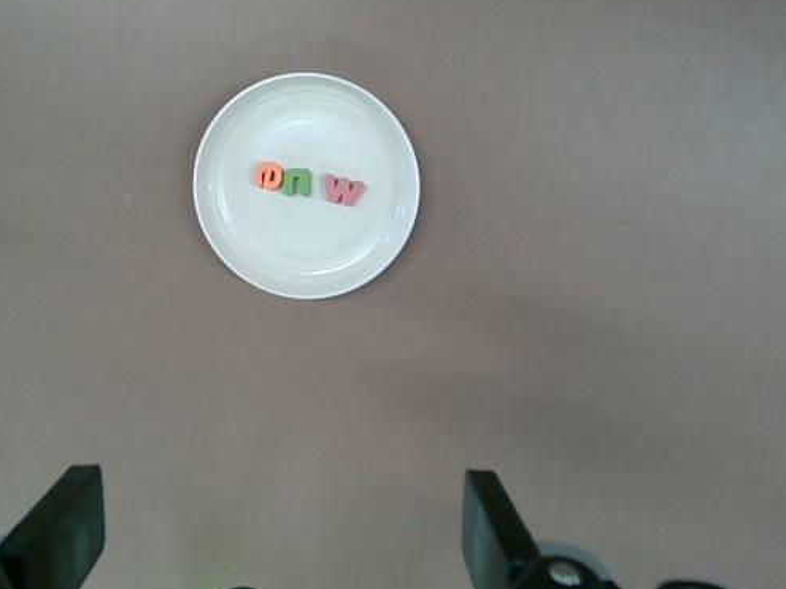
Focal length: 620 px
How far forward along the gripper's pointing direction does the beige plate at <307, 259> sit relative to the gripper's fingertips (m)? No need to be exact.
0.42 meters
